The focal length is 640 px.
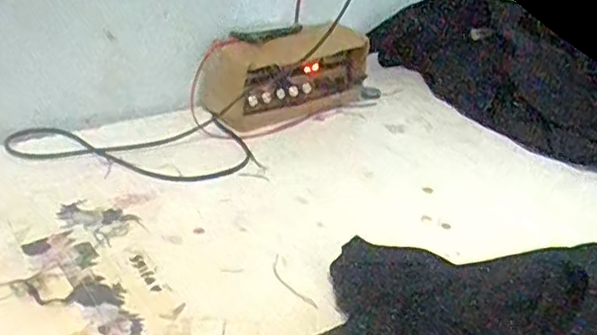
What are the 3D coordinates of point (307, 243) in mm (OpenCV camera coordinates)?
(7, 61, 514)

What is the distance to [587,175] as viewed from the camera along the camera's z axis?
0.647 m

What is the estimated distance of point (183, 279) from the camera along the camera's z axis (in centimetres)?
46.7

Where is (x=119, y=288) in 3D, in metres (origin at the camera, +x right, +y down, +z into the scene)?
(-0.128, 0.087, 0.456)

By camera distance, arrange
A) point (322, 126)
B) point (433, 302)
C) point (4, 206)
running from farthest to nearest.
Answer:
point (322, 126), point (4, 206), point (433, 302)

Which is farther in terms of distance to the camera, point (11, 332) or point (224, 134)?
point (224, 134)

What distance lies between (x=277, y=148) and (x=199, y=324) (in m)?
0.253

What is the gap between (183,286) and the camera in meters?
0.461

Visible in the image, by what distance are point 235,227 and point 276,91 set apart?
0.209 metres

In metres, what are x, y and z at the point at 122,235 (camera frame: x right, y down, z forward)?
(-0.139, 0.054, 0.504)

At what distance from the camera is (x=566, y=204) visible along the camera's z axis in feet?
1.927

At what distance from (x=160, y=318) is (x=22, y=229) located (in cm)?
15.5

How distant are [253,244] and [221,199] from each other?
66 mm

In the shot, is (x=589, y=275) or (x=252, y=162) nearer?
(x=589, y=275)

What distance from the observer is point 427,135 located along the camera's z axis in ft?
2.264

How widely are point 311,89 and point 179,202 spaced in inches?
9.39

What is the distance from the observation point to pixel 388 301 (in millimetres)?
405

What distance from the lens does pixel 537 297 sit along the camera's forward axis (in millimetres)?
414

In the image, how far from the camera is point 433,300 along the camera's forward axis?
1.334 feet

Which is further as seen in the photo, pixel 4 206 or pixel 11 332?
pixel 4 206

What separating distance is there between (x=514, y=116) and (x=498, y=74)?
54mm

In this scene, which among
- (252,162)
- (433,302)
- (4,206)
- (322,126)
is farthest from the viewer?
(322,126)

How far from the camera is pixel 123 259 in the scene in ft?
1.575
